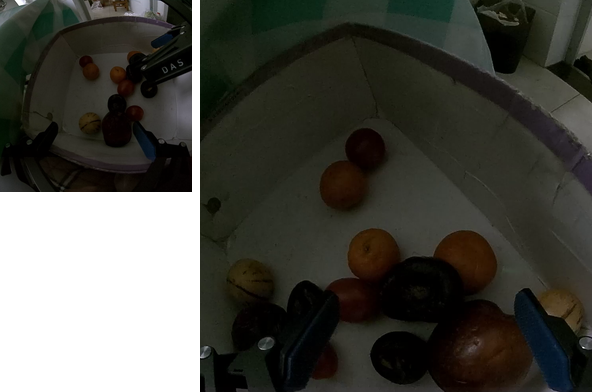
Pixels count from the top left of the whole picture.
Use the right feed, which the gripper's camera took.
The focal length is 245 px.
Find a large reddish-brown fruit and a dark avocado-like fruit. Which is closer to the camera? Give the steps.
Large reddish-brown fruit: pixel (480, 352), depth ≈ 11.5 cm
Dark avocado-like fruit: pixel (423, 288), depth ≈ 14.7 cm
Comparison: 11.5 < 14.7
Closer to the camera: large reddish-brown fruit
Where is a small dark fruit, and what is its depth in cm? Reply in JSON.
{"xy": [399, 358], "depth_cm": 14.7}
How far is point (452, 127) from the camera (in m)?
0.158
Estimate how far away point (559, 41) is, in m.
0.754
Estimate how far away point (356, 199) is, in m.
0.200
